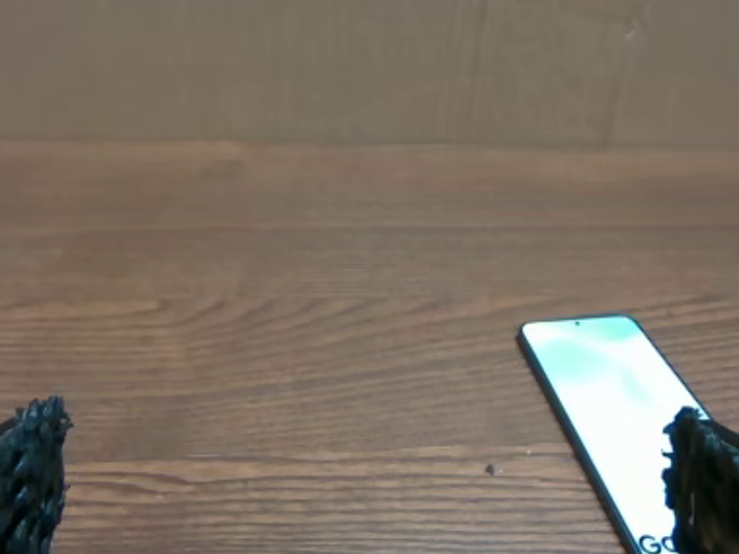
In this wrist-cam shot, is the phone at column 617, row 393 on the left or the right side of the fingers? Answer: Right.
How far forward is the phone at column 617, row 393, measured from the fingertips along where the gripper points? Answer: 188 mm.
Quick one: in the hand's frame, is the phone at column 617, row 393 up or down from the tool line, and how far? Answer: 155 mm down.
